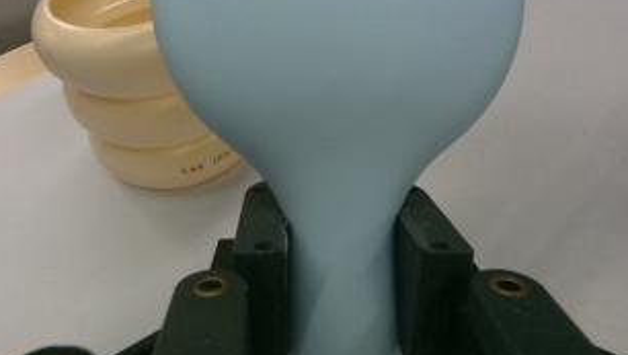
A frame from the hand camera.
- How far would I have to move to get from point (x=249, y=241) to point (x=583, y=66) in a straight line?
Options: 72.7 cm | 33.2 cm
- 33.2 cm
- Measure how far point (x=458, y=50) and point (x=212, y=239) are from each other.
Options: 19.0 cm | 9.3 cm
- 19.0 cm
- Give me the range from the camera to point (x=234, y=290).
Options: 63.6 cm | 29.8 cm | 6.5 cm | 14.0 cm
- 6.5 cm
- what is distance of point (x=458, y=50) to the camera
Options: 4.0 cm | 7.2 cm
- 7.2 cm
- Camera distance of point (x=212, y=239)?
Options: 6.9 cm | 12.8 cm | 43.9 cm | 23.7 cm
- 23.7 cm
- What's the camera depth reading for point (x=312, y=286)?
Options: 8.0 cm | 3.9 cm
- 8.0 cm
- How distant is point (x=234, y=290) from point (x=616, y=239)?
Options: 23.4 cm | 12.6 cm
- 23.4 cm
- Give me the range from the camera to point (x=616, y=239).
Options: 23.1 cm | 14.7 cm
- 23.1 cm
